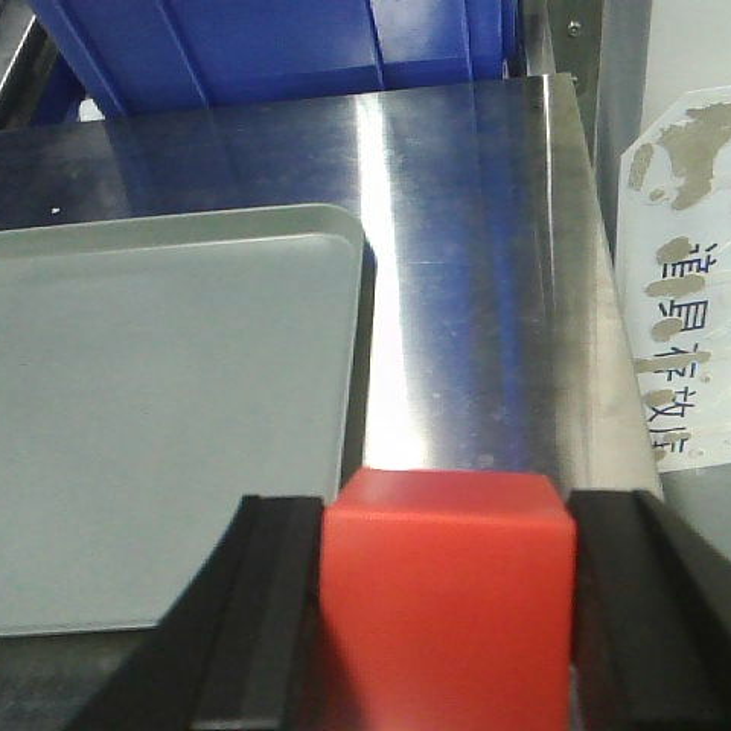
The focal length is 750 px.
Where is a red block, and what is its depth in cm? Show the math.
Location: (446, 570)
Endpoints: (321, 599), (571, 605)
Size in pixels = sqrt((571 - 321)^2 + (605 - 599)^2) = 250 px
Real size: about 3.2 cm
Depth = focal length * real size / size in pixels = 750 * 3.2 / 250 = 9.6 cm
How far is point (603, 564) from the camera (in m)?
0.10
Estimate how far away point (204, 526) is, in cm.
32.0
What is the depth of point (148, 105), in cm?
58.7
